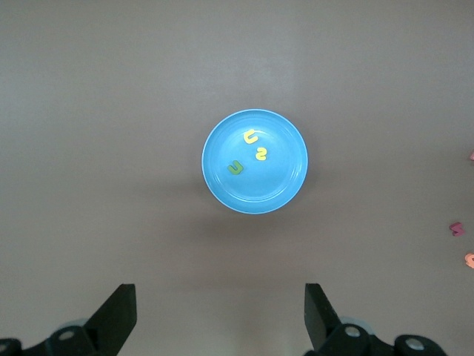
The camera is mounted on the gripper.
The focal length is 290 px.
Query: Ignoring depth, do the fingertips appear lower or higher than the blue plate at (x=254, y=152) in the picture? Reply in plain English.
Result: The fingertips are lower in the picture.
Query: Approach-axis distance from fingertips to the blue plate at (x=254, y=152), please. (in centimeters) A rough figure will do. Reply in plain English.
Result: The blue plate at (x=254, y=152): 39cm.
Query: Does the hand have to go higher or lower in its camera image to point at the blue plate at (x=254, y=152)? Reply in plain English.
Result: It has to go up to point at the blue plate at (x=254, y=152).
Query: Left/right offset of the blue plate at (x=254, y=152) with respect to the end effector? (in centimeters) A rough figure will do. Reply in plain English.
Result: For the blue plate at (x=254, y=152): 4cm right.
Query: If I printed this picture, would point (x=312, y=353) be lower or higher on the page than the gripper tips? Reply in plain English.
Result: In the picture, point (x=312, y=353) appears lower than the gripper tips.
